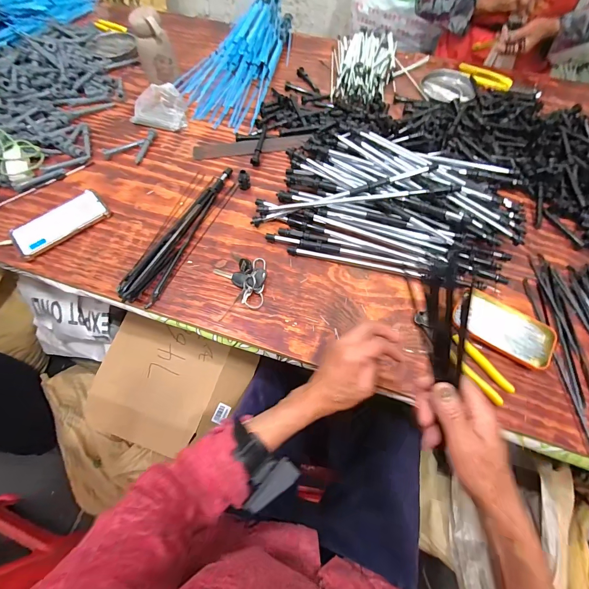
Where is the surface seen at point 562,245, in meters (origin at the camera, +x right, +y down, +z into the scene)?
(0.480, -0.088, 0.563)

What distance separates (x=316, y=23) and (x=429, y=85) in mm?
1083

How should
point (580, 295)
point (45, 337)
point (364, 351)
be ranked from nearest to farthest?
point (364, 351) → point (580, 295) → point (45, 337)

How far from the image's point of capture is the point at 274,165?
664 millimetres

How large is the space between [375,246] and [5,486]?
1.909 m

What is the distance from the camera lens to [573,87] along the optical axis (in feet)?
2.591

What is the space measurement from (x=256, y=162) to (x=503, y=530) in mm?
670

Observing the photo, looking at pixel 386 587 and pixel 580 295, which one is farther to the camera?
pixel 580 295

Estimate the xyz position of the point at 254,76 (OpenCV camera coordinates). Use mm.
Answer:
(-97, -525, 755)

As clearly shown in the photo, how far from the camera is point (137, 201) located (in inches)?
24.42

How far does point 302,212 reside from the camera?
1.880 feet

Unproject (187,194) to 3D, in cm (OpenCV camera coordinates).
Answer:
(-21.2, -19.8, 62.2)

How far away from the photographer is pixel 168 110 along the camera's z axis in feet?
2.318

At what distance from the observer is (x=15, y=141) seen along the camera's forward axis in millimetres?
661

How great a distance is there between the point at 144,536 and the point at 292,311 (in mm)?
330

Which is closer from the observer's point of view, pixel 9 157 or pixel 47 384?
pixel 9 157

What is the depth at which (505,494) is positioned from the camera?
292 millimetres

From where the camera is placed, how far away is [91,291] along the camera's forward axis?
524 mm

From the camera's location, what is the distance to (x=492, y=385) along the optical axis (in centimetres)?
45.4

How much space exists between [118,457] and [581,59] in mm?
2189

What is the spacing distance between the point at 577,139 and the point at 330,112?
0.506m

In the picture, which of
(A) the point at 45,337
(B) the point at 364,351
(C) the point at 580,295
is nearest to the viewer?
(B) the point at 364,351

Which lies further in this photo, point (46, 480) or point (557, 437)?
point (46, 480)
